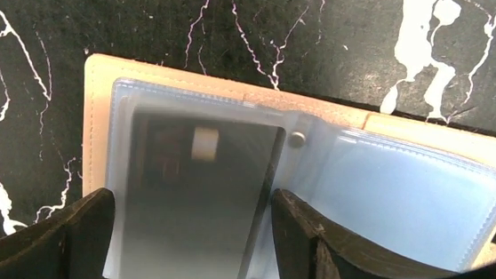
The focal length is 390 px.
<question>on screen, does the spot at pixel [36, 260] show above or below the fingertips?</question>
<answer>In the 2D image, the spot at pixel [36, 260] is below the fingertips.</answer>
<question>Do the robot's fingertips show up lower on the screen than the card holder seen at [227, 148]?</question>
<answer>Yes.</answer>
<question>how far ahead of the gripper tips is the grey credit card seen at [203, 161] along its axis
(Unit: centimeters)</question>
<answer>1 cm.</answer>
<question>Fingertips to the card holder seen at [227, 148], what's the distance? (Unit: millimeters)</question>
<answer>Around 24 mm to the card holder seen at [227, 148].</answer>
